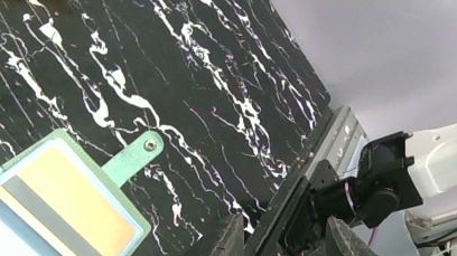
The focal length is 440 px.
[INFO] sensor-to-tan credit card at 52,195 distance (millimeters): 289
[INFO] longest side of the tan credit card at 52,195 (millimeters): 86
